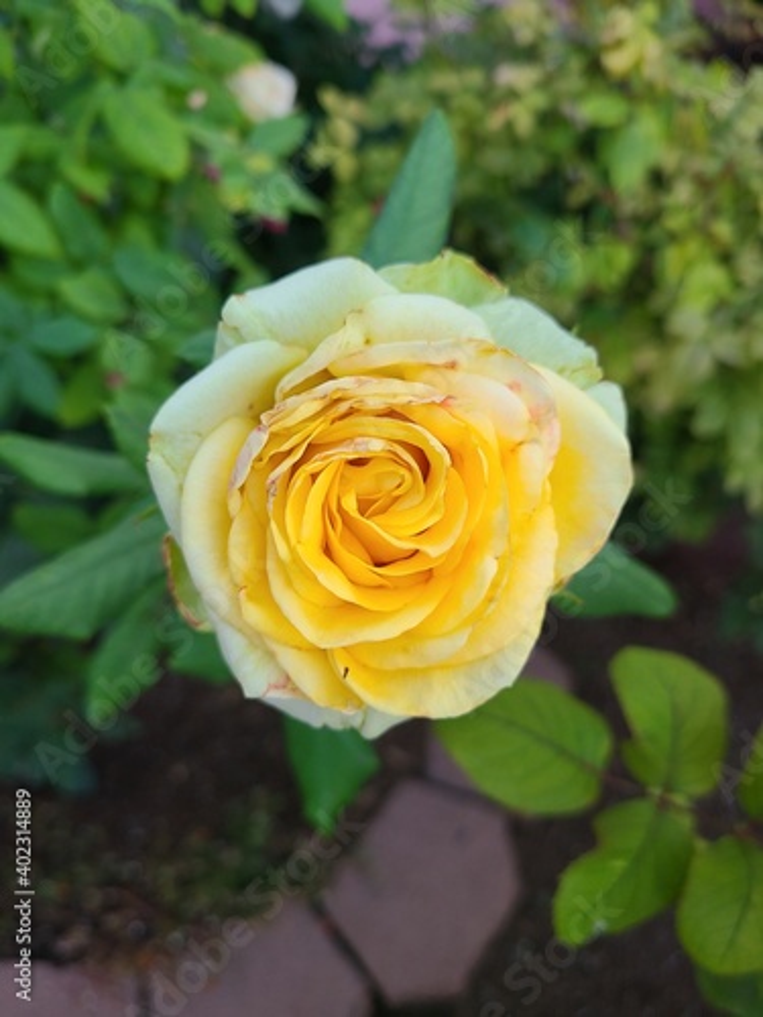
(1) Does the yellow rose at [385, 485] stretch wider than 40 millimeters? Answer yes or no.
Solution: Yes
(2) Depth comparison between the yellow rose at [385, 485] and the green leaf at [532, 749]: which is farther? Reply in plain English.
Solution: The green leaf, I'd say.
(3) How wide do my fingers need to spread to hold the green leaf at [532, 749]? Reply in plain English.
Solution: 46 millimeters
